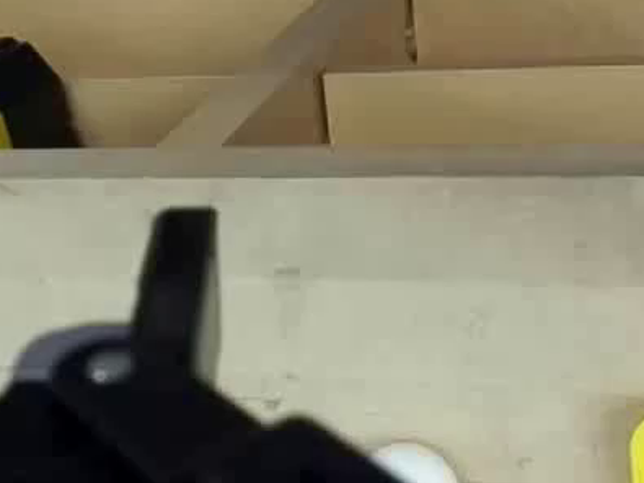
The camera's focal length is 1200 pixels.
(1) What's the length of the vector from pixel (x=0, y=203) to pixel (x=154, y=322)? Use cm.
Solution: 40.7cm
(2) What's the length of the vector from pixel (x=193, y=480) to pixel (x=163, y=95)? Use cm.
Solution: 76.4cm
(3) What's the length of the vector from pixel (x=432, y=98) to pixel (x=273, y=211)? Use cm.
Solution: 32.0cm
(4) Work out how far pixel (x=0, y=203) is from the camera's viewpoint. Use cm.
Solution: 51.6cm
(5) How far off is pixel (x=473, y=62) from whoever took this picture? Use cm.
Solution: 109.3cm
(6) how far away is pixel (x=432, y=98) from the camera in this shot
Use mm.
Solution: 779mm
